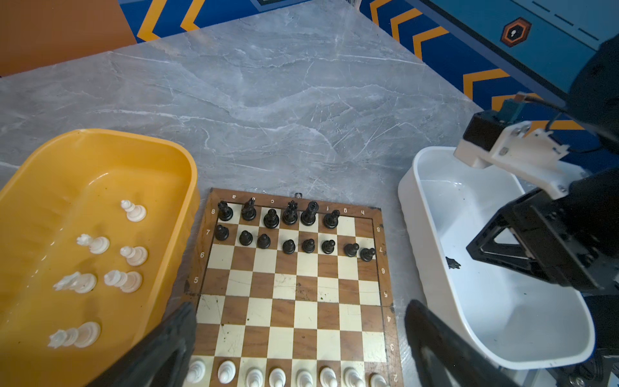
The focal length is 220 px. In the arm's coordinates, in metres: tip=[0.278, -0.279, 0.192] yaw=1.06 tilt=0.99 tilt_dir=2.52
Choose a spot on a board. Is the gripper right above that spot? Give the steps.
Board: at (295, 312)
Where the gripper would land: (275, 320)
Gap right in the picture ≈ 0.021 m
Gap up in the picture ≈ 0.007 m
Picture right, in the arm's axes = (cos(yaw), sin(yaw)) = (cos(1.06), sin(1.06)) = (0.489, 0.872)
Picture up, in the arm's axes = (-sin(yaw), cos(yaw)) = (-0.872, 0.489)
Move = gap right × picture right + gap up × picture up = 0.021 × (0.489, 0.872) + 0.007 × (-0.872, 0.489) = (0.004, 0.022) m
Goal = tip + move = (0.278, -0.279) + (0.004, 0.022) = (0.282, -0.257) m
Distance to move = √(0.004² + 0.022²) = 0.022 m
Lined up (within 0.02 m)? 0.022 ≥ 0.02, so no
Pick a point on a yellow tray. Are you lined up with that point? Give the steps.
Yellow tray: at (91, 168)
Where the gripper would land: (275, 320)
Gap right in the picture ≈ -0.236 m
Gap up in the picture ≈ 0.155 m
Picture right, in the arm's axes = (cos(yaw), sin(yaw)) = (cos(1.06), sin(1.06)) = (0.489, 0.872)
Picture up, in the arm's axes = (-sin(yaw), cos(yaw)) = (-0.872, 0.489)
Move = gap right × picture right + gap up × picture up = -0.236 × (0.489, 0.872) + 0.155 × (-0.872, 0.489) = (-0.251, -0.130) m
Goal = tip + move = (0.278, -0.279) + (-0.251, -0.130) = (0.027, -0.409) m
Distance to move = √((-0.251)² + (-0.130)²) = 0.283 m
Lined up (within 0.02 m)? 0.283 ≥ 0.02, so no
